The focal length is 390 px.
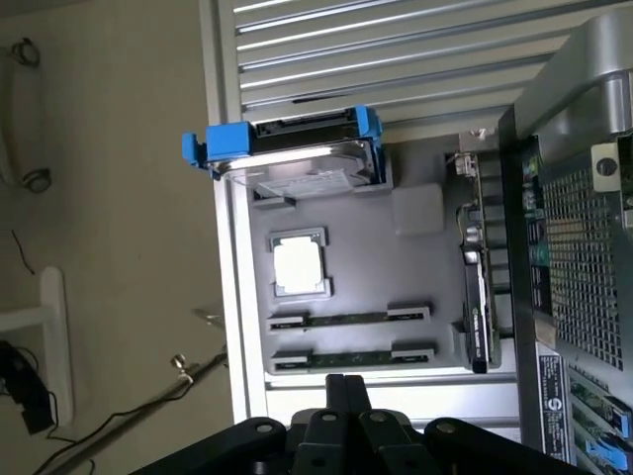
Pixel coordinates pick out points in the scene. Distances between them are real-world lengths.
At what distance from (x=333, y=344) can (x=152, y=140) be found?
1.185 metres

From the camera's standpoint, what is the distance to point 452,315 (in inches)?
13.48

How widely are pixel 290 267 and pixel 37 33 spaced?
5.427 feet

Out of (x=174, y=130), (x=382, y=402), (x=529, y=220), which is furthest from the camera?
(x=174, y=130)

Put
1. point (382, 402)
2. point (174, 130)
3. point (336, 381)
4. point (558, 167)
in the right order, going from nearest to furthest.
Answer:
1. point (336, 381)
2. point (558, 167)
3. point (382, 402)
4. point (174, 130)

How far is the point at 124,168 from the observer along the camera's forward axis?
132.8 cm

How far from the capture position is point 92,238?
1351 mm

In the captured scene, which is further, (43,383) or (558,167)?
(43,383)

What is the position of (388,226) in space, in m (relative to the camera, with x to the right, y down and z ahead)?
(0.066, -0.015, 0.356)

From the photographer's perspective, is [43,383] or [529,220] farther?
[43,383]

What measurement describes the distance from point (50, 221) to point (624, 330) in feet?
5.363

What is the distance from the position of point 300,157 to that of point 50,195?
1.502 meters

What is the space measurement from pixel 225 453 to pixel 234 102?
36.4cm

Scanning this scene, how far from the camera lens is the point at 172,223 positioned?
1291mm

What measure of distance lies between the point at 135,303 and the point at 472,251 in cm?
128.2

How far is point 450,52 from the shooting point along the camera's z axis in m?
0.355

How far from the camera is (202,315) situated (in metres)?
1.253

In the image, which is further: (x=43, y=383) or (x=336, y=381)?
(x=43, y=383)

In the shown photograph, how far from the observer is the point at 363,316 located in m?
0.356

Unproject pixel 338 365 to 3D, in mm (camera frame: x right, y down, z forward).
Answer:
(21, 111, 350)

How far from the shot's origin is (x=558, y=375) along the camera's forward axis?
1.045 feet

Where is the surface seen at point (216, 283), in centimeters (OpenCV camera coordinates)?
(-32.2, 13.4, 125.8)

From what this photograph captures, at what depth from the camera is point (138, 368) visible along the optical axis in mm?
1310
